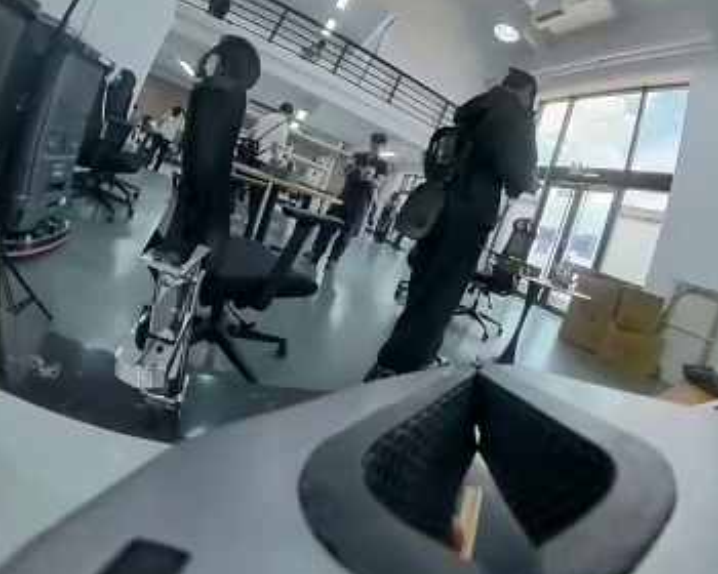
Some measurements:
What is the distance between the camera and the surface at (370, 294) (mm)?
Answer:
3027 mm
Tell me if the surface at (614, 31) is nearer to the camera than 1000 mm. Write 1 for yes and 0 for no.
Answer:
0
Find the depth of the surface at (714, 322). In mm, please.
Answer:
1994 mm
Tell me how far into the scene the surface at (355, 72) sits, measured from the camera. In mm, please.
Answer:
5111 mm
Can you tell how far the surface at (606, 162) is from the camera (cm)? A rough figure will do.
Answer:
350 cm
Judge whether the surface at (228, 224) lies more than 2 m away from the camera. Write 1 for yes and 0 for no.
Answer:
0
